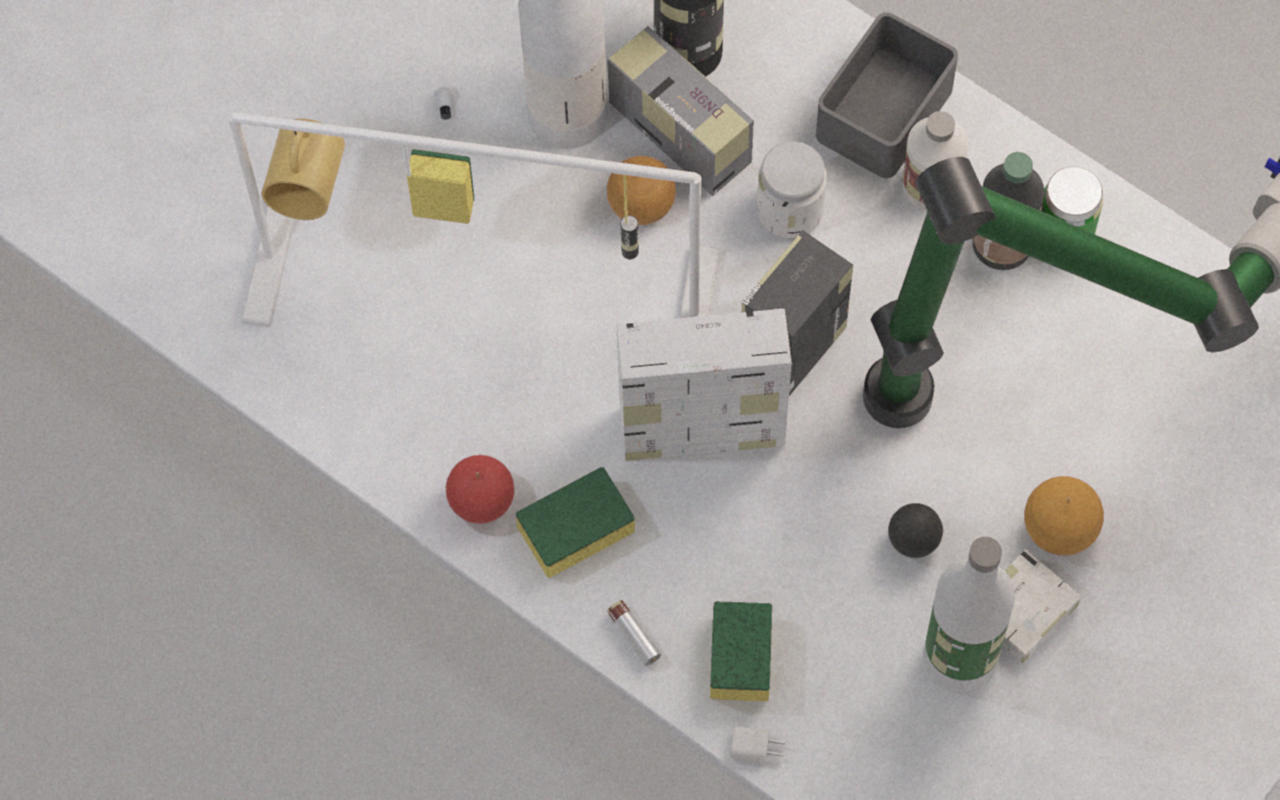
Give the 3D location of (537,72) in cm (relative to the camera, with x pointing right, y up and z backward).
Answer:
(-10.8, 34.4, -335.7)

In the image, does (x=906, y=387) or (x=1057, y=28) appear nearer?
(x=906, y=387)

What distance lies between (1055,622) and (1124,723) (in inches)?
4.81

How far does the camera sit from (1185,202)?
4.43 m

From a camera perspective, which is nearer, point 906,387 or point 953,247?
point 953,247

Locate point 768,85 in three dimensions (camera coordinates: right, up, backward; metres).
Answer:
(0.142, 0.347, -3.521)

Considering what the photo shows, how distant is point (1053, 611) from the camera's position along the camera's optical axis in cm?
324.0

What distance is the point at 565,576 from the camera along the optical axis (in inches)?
129.56

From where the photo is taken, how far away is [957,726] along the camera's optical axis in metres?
3.22

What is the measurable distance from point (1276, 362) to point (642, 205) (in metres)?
0.69

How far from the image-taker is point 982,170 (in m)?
3.48

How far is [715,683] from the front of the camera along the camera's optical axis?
3.20m

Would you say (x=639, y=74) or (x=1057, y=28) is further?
(x=1057, y=28)

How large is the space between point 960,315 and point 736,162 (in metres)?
0.29

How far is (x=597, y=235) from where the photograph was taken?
3449 mm

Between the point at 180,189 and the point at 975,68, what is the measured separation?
4.754 ft

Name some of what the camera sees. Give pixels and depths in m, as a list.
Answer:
- battery (629, 238): 3.241 m
- box (1036, 605): 3.243 m

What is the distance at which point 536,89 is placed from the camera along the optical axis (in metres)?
3.39
